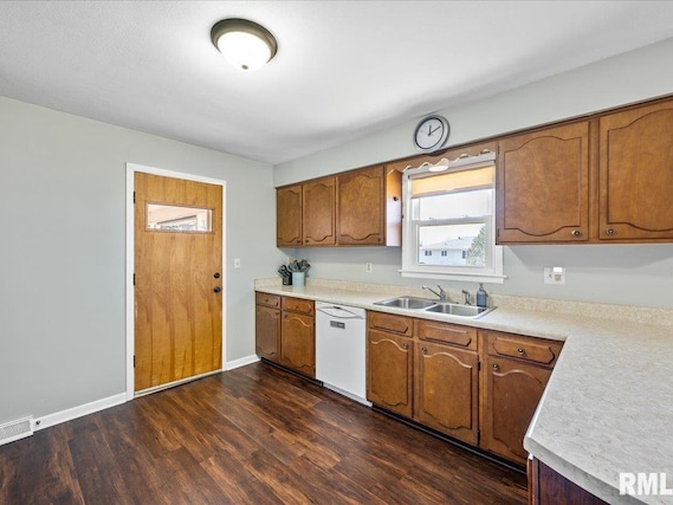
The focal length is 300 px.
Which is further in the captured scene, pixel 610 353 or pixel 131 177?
pixel 131 177

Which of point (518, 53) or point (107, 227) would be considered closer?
point (518, 53)

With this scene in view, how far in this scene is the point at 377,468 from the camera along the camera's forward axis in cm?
182

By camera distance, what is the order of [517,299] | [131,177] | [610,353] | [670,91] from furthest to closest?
[131,177]
[517,299]
[670,91]
[610,353]

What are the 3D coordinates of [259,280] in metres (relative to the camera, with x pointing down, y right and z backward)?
(0.35, -0.94, -3.69)

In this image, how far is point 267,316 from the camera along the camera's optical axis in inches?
136

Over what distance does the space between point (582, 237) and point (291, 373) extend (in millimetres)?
2823

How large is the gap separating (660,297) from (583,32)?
1.55 m

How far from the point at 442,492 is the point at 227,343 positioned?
2.51 meters

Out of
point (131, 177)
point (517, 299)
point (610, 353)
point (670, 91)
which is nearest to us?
point (610, 353)

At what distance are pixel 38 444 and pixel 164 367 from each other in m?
0.94

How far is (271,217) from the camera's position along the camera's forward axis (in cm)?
385

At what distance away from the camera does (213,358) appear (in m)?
3.24

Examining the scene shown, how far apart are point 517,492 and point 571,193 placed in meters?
1.74

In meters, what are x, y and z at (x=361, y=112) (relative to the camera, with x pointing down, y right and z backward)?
(-1.12, 0.20, -2.41)

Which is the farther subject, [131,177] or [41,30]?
[131,177]

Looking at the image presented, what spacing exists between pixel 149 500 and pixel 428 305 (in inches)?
89.1

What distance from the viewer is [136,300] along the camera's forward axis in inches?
108

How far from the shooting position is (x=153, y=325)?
2.83 meters

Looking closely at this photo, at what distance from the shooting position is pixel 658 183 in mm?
1576

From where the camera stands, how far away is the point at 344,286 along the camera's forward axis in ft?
11.3

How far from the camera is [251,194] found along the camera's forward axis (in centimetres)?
363

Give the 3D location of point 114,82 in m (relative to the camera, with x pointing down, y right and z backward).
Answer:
(-1.11, -1.45, -1.96)
